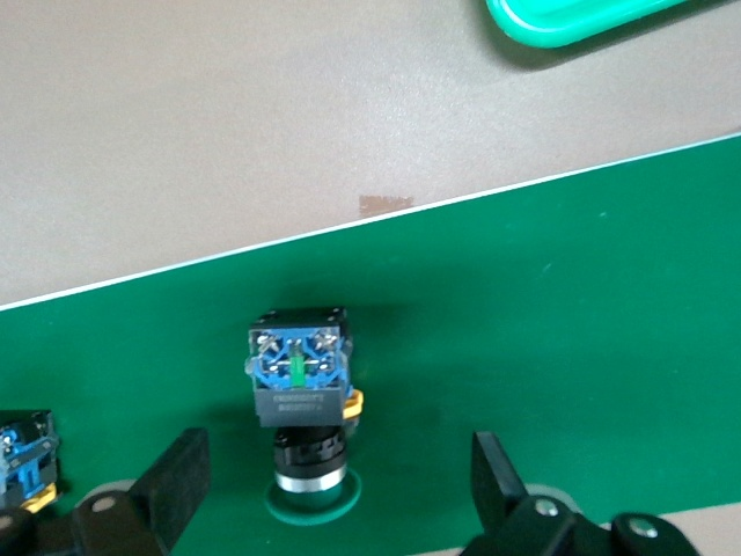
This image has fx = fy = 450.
> Where's the green tray near x=544, y=23 relative to you, gripper frame, all three ways?
9.0 centimetres right; 17.2 centimetres up; 6.1 centimetres forward.
